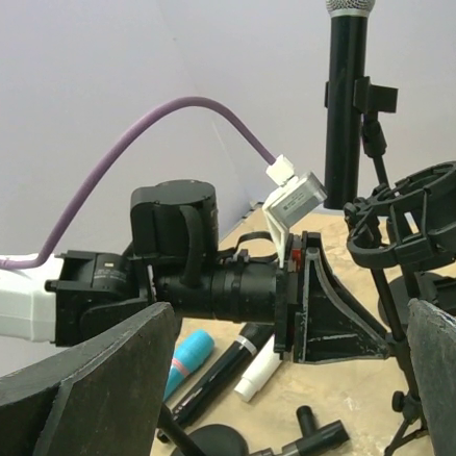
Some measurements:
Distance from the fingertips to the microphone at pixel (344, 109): 345 mm.
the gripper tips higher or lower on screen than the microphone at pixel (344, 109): Lower.
